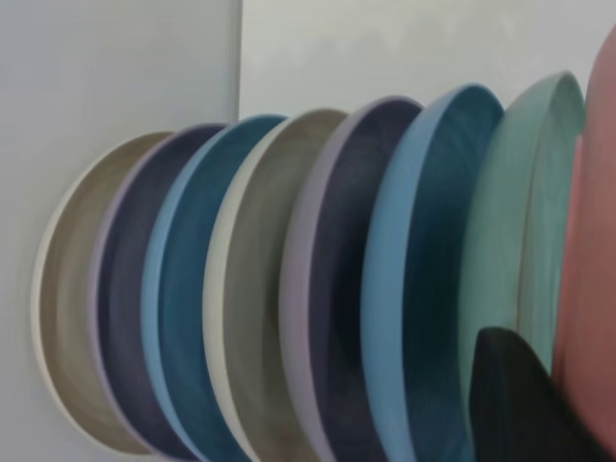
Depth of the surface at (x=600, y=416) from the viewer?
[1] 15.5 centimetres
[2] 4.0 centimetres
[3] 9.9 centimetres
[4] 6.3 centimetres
3
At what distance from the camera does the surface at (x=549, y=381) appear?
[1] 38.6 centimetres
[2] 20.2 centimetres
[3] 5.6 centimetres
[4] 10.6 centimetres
4
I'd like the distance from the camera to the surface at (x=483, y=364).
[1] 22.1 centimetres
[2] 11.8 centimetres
2
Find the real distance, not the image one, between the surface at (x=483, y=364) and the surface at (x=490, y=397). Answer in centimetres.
1.1 centimetres.
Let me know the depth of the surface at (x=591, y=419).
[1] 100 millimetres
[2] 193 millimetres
1
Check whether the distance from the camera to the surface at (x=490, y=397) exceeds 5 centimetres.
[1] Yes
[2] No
1
